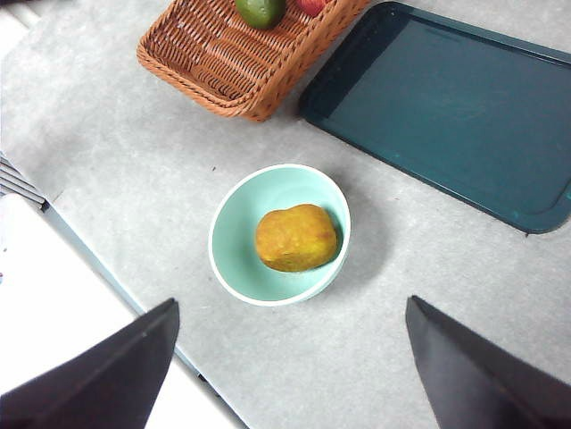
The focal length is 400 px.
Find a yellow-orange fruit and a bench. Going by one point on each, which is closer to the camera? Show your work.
Yellow-orange fruit: pixel (294, 238), depth ≈ 32.1 cm
Bench: pixel (135, 161), depth ≈ 47.4 cm
Comparison: 32.1 < 47.4
Closer: yellow-orange fruit
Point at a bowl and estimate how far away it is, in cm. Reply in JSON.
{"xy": [234, 269], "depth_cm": 32.8}
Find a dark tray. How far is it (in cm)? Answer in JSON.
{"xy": [446, 117], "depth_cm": 36.8}
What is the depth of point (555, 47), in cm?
36.4
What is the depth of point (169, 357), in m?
0.113
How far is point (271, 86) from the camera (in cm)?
37.7
